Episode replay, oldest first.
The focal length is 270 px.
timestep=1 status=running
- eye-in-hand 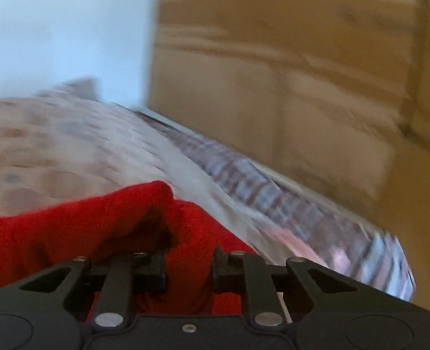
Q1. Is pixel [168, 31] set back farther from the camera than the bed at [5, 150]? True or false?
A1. true

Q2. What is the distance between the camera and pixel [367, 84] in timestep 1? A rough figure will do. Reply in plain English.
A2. The camera depth at pixel [367, 84] in timestep 1 is 62 cm.

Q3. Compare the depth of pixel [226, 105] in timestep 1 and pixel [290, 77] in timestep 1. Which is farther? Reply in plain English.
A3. Comparing pixel [290, 77] in timestep 1 and pixel [226, 105] in timestep 1, the more distant object is pixel [226, 105] in timestep 1.

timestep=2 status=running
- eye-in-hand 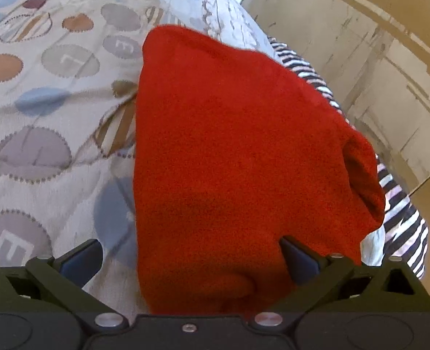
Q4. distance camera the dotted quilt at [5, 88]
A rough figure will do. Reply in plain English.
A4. From where the picture was taken, the dotted quilt at [5, 88] is about 19 cm away.

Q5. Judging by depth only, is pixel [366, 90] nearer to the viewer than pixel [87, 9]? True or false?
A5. false

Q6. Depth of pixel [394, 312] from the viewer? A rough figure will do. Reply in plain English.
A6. The distance from the camera to pixel [394, 312] is 6 cm.

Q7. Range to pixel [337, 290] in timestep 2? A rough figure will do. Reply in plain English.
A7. From where the picture was taken, pixel [337, 290] in timestep 2 is about 8 cm away.

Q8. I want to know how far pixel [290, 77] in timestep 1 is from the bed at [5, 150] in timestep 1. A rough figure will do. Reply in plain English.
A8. The distance of pixel [290, 77] in timestep 1 from the bed at [5, 150] in timestep 1 is about 81 cm.

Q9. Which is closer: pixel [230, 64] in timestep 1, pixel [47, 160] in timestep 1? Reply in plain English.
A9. Looking at pixel [230, 64] in timestep 1 and pixel [47, 160] in timestep 1, what sits nearer the lens is pixel [47, 160] in timestep 1.

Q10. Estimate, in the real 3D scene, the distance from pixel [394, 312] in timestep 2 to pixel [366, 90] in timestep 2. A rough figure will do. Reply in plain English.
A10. Going straight from pixel [394, 312] in timestep 2 to pixel [366, 90] in timestep 2 covers 90 cm.

